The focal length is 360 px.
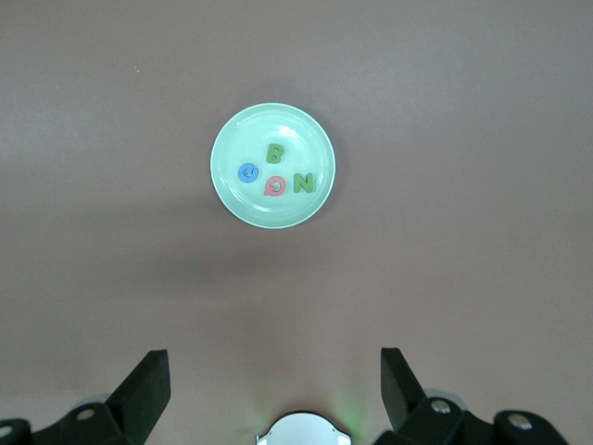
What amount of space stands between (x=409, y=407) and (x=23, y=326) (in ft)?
2.63

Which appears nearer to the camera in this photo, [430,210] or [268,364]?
[430,210]

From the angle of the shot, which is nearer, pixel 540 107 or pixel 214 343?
pixel 540 107

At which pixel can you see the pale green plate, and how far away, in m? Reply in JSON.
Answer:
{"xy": [232, 199], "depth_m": 0.591}

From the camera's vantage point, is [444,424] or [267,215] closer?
[444,424]

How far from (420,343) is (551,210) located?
32.3 cm

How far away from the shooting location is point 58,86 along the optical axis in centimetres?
57.2

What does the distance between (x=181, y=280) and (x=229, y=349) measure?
0.16 meters

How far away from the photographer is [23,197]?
0.62 meters

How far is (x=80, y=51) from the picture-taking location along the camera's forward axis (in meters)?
0.56

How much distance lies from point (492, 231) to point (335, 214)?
0.886 ft

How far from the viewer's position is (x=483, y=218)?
605 mm

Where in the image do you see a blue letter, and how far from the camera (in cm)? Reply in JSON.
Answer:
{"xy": [247, 171], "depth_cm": 58.9}

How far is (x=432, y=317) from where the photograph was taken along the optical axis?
2.134ft

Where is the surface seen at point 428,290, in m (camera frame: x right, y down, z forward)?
(0.232, 0.119, 0.638)

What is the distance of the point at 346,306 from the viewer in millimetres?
649

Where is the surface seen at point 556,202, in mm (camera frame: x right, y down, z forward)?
(432, -36, 596)

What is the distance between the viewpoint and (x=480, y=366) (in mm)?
672

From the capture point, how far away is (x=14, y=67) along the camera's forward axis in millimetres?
567
